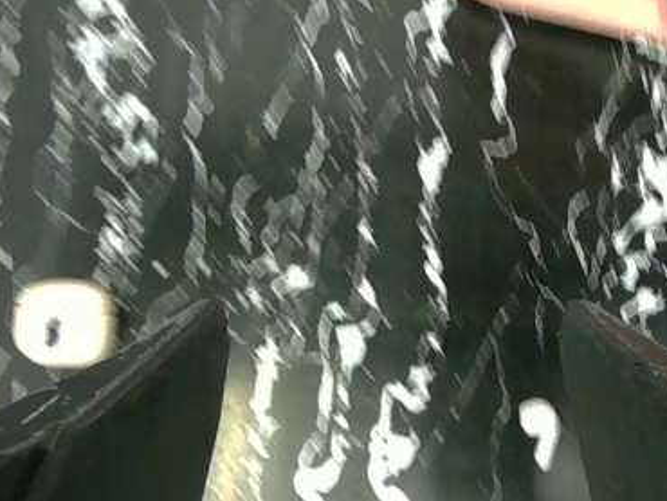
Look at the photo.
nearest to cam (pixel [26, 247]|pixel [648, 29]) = pixel [648, 29]
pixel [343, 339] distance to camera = 39.3 cm
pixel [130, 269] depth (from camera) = 42.7 cm
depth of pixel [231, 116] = 43.0 cm
